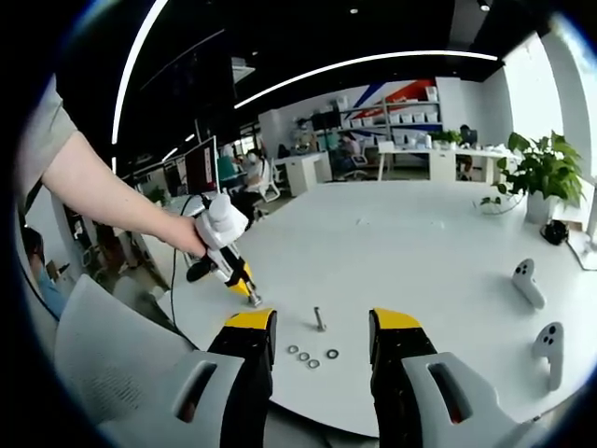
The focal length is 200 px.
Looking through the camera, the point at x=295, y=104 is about 229.6 in away.
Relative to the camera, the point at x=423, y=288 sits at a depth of 13.4 in.
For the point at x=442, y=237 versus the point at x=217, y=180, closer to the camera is the point at x=442, y=237.
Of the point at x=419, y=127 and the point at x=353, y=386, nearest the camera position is the point at x=353, y=386.
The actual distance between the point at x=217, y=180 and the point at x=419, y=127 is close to 218.5 in.
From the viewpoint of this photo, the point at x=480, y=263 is 13.5 in away.
